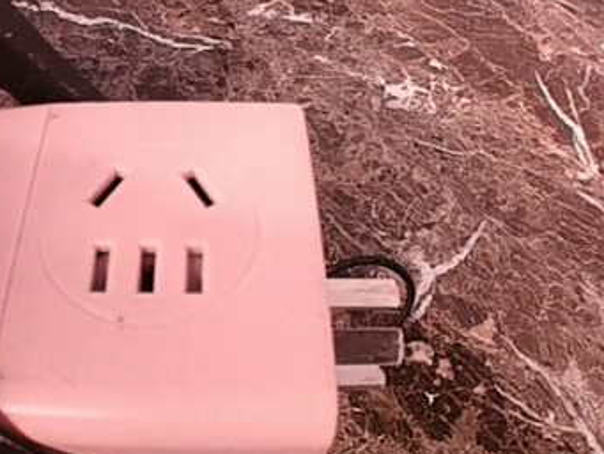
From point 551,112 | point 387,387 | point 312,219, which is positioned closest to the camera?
point 312,219

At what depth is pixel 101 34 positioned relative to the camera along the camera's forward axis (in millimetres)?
391

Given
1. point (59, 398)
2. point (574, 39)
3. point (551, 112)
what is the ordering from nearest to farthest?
1. point (59, 398)
2. point (551, 112)
3. point (574, 39)

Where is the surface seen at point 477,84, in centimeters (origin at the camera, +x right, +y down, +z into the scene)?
(11.2, -8.9, 36.7)

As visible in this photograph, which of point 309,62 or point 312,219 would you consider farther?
point 309,62

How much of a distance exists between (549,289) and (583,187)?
72mm

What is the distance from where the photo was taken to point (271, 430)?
70 millimetres

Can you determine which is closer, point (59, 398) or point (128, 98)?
point (59, 398)

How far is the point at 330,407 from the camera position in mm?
73

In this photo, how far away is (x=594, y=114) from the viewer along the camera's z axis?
359mm

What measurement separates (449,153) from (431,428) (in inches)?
6.06

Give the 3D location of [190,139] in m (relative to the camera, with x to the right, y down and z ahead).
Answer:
(-0.017, -0.014, 0.094)

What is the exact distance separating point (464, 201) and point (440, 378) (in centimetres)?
9.9

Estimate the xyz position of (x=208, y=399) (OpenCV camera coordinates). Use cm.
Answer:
(-1.1, 2.1, 7.0)

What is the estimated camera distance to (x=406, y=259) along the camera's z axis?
1.014 feet

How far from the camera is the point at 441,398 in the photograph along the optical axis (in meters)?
0.275

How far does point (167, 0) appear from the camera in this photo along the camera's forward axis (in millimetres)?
406

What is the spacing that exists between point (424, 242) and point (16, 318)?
0.263 metres

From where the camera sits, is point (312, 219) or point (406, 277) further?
point (406, 277)

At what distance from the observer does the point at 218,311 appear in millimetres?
77

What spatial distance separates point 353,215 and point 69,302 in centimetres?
25.4

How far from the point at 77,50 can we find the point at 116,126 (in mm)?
332

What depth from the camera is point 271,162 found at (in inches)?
3.70
